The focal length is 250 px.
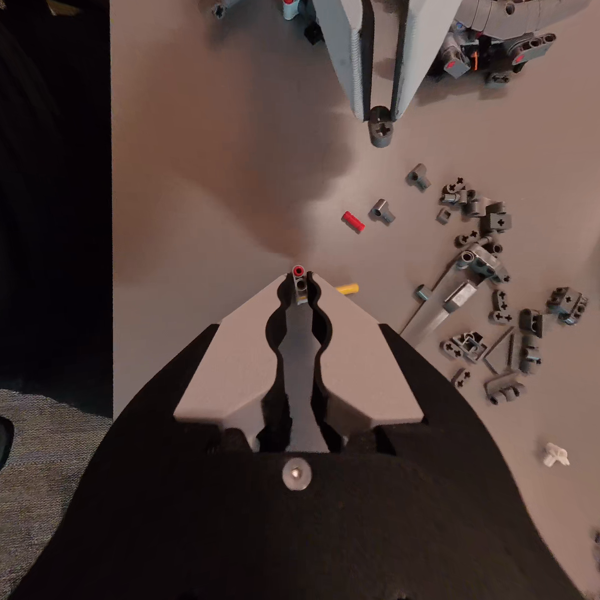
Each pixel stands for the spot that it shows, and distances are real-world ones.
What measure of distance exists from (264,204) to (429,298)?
0.122m

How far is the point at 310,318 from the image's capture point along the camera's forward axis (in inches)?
6.21

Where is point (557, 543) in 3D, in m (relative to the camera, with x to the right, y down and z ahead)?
(0.182, 0.172, 0.178)

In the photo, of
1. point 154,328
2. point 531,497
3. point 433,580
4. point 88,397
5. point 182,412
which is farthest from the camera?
point 88,397

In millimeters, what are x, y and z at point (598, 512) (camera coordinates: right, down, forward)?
(218, 155, 184)

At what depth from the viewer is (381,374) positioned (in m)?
0.075

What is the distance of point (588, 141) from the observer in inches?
7.40

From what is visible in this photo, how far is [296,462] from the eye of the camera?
0.052 metres

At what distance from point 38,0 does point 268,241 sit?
43.7 cm

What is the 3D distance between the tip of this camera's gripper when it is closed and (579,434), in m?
0.234

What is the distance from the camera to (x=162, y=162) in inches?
5.78

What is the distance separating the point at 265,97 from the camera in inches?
6.13

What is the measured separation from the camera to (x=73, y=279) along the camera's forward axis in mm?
237

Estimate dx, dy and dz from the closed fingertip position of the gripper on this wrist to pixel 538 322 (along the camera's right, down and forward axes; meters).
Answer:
(0.160, 0.030, 0.017)

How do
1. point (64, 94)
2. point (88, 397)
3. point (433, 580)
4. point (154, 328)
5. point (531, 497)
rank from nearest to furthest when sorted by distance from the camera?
point (433, 580) → point (154, 328) → point (531, 497) → point (64, 94) → point (88, 397)

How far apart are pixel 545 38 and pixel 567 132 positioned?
6.8 centimetres

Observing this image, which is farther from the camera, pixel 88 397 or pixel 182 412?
pixel 88 397

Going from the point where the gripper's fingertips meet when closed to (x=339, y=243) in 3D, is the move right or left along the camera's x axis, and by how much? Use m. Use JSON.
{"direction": "right", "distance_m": 0.025}

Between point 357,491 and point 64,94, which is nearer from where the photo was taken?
point 357,491

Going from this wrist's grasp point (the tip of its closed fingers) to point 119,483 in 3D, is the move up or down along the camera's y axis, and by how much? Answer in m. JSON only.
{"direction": "down", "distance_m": 0.052}

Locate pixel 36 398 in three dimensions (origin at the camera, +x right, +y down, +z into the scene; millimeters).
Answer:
(-831, 311, 795)

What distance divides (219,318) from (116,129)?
0.122 meters

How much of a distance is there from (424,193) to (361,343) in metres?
0.135

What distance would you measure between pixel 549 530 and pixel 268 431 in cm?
21.4

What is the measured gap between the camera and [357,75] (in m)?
0.081

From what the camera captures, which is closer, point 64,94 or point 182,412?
point 182,412

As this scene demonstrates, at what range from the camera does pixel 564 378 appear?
0.597 feet
